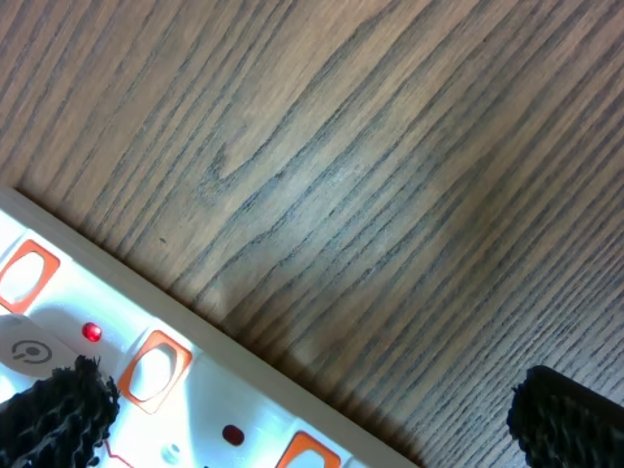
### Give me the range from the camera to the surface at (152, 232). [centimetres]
15.3

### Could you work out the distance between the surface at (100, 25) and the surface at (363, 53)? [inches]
3.8

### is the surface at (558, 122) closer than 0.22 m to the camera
Yes.

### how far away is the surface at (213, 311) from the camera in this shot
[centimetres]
15.0

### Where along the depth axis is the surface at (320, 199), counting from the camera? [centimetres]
13.9

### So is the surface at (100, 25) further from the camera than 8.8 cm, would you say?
Yes.

